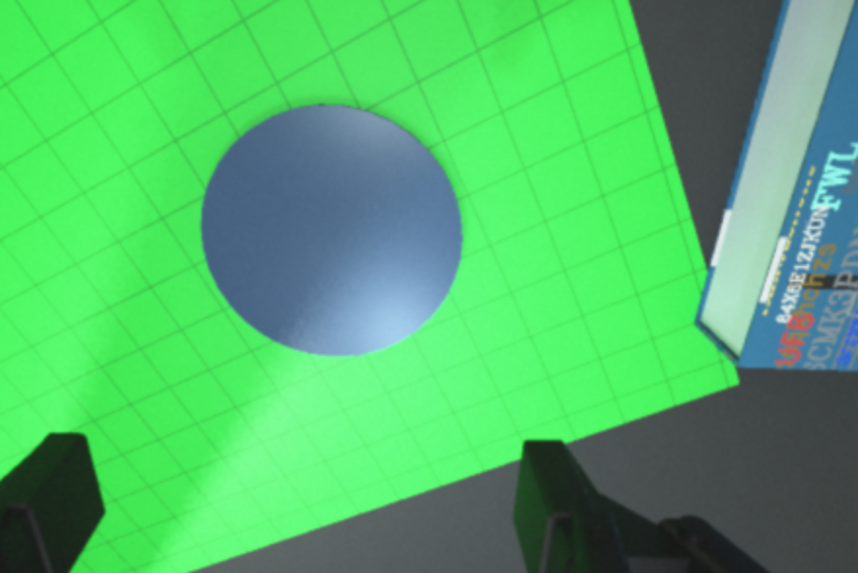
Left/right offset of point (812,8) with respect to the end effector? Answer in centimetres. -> 14.2 cm right.
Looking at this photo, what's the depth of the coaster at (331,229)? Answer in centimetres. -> 21.3 cm.
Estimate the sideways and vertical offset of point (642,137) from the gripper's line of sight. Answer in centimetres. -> 10.6 cm right, then 5.2 cm up.
